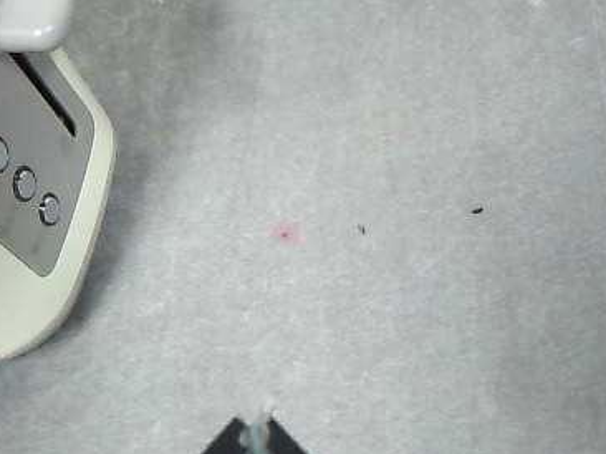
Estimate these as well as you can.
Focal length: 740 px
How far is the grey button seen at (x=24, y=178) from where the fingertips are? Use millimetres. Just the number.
197
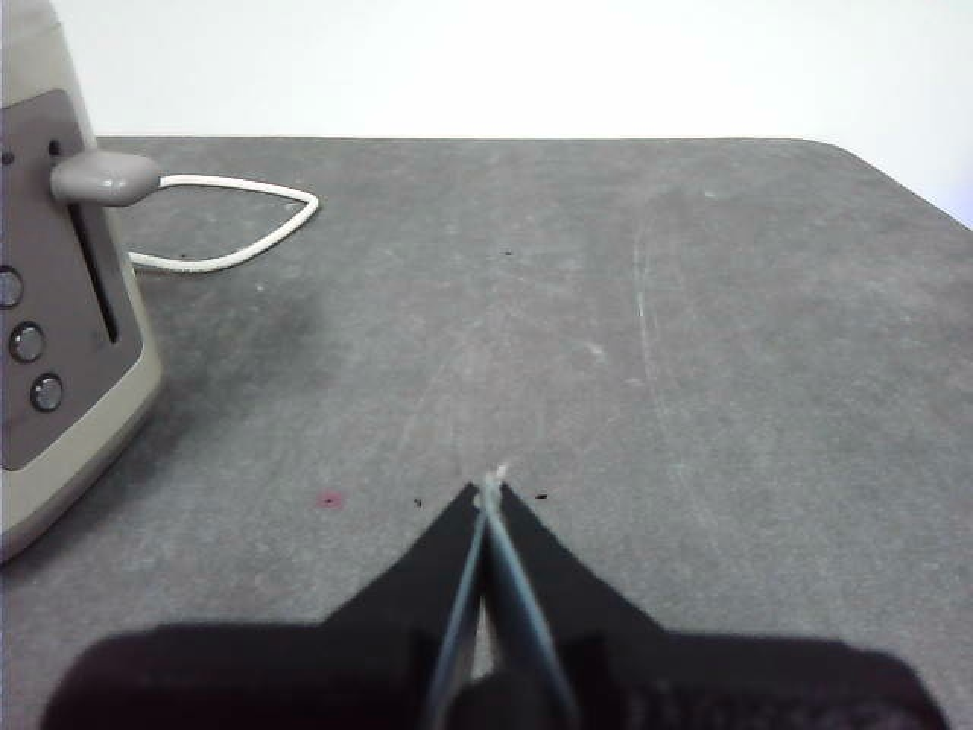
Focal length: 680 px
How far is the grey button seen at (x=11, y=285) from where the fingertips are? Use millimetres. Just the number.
184
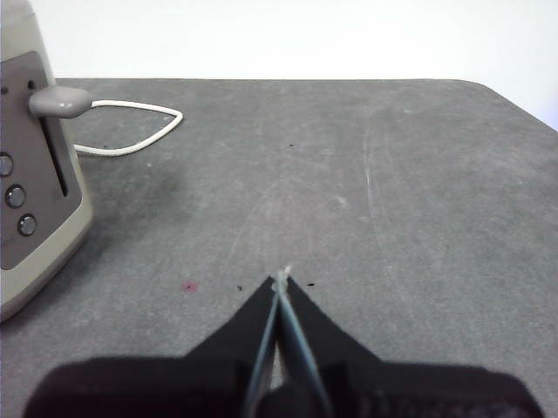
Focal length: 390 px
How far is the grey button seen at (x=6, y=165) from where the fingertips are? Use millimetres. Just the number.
183
